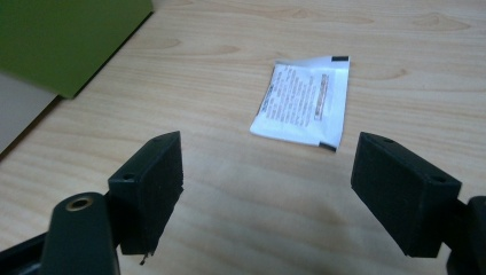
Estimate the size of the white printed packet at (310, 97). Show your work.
Real span ≈ 4.5 cm
Edges: (268, 89), (344, 104)
Span in pixels = √((344 − 268)² + (104 − 89)²) = 77 px
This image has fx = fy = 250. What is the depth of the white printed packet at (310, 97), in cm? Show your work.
Depth = focal length × real span / span in pixels = 250 × 4.5 / 77 = 14.6 cm
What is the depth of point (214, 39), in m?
0.20
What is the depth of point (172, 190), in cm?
8.6
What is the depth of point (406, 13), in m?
0.20
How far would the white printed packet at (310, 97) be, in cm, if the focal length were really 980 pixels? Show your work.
Depth = focal length × real span / span in pixels = 980 × 4.5 / 77 = 57.3 cm
